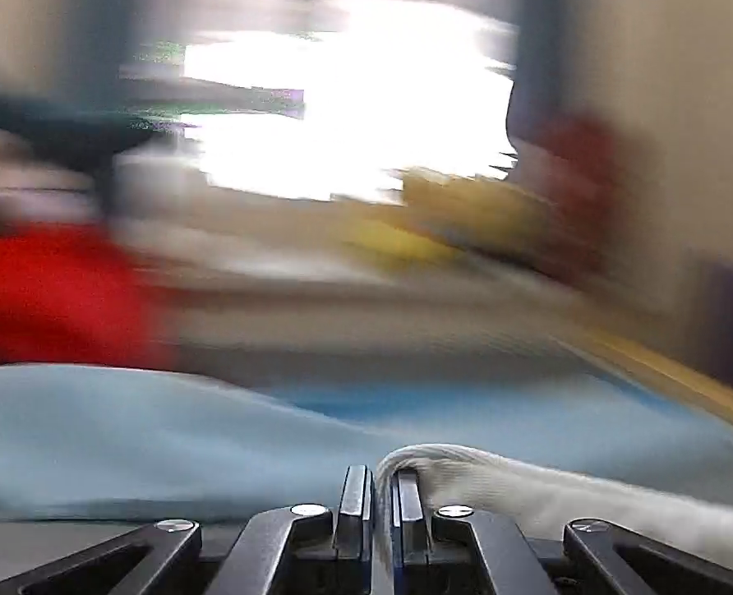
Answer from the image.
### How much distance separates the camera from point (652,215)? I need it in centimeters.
about 127.1 centimeters

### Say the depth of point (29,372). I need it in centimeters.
about 56.9 centimeters

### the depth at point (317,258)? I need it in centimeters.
about 138.5 centimeters

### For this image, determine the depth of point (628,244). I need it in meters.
about 1.264 meters

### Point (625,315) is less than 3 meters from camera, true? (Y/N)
Y

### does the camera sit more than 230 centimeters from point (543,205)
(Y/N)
N

